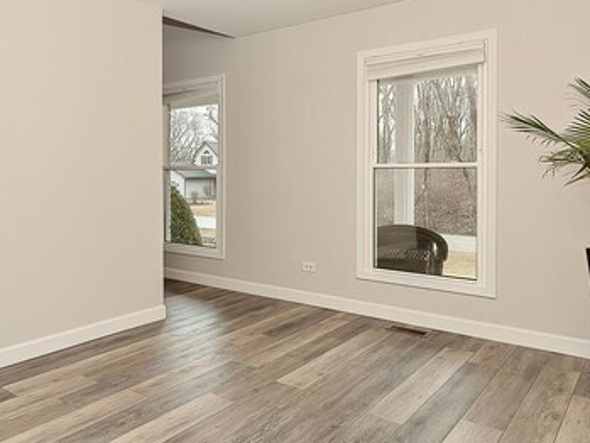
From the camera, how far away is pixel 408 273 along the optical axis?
425cm

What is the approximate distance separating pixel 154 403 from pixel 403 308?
2.26 metres

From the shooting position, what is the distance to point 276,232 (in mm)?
4826

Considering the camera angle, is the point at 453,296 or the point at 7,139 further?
the point at 453,296

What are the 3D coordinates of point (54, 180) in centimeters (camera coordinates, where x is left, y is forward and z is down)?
(158, 320, -27)

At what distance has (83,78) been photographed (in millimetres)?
3331

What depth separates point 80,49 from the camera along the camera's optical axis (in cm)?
329

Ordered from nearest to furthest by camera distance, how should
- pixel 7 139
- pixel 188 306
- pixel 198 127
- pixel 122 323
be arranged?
1. pixel 7 139
2. pixel 122 323
3. pixel 188 306
4. pixel 198 127

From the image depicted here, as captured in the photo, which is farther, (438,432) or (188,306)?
(188,306)

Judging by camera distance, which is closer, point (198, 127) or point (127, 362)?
point (127, 362)

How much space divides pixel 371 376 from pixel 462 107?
2067mm

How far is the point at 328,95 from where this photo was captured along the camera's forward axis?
4.44 meters

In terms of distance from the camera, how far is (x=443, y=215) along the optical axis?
414 cm

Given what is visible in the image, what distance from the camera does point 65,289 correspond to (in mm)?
3324

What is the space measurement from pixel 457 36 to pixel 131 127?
2.45 metres

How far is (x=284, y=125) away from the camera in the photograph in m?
4.70

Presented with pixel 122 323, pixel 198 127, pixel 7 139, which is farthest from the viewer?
pixel 198 127

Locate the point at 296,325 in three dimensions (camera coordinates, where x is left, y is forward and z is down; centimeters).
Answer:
(1, 405, 78)

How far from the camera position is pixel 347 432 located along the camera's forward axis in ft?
8.06

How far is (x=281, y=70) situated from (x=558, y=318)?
2.86m

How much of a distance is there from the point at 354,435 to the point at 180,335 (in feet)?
5.45

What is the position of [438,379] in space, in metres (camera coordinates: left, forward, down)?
(-0.78, 3.12, 0.88)

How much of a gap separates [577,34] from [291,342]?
106 inches
